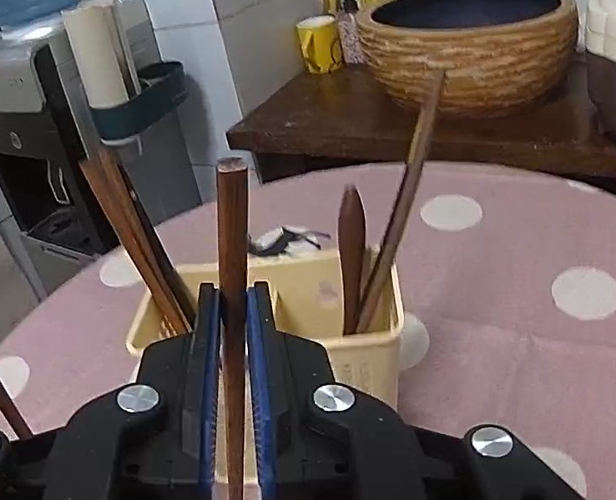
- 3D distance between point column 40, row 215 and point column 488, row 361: 98 centimeters
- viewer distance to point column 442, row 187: 61 centimeters
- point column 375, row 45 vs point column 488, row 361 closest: Point column 488, row 361
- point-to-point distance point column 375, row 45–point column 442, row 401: 55 centimeters
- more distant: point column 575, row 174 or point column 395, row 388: Point column 575, row 174
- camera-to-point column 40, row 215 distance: 103 centimeters
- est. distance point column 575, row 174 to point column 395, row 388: 51 centimeters
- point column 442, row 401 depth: 38 centimeters
